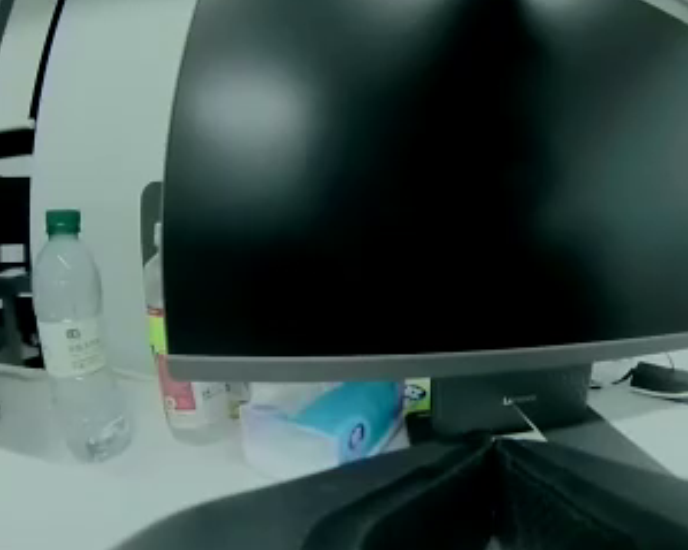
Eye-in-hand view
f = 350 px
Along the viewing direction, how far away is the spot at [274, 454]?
approximately 10.8 inches
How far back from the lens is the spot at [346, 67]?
approximately 7.8 inches
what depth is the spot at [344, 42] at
approximately 7.8 inches
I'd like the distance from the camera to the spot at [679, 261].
approximately 7.5 inches
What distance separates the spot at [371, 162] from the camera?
approximately 8.0 inches
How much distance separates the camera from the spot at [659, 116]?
approximately 7.1 inches
